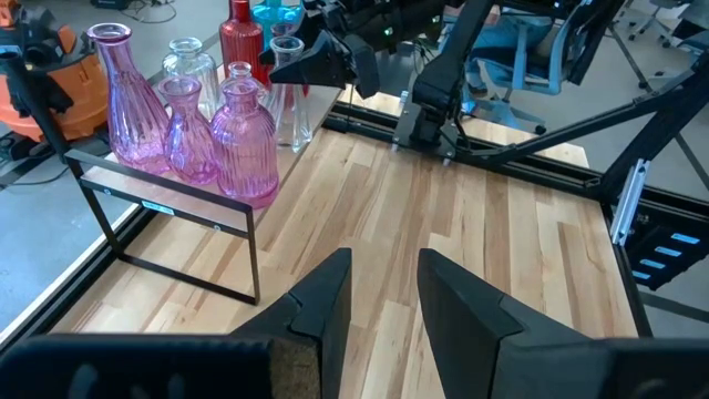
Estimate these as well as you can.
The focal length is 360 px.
the red vase near x=239, y=31 depth estimate (millimetres): 471
grip width for the ribbed pink vase near x=242, y=122 (millimetres): 57
the ribbed pink vase near x=242, y=122 to the red vase near x=239, y=31 straight line (millimetres): 216
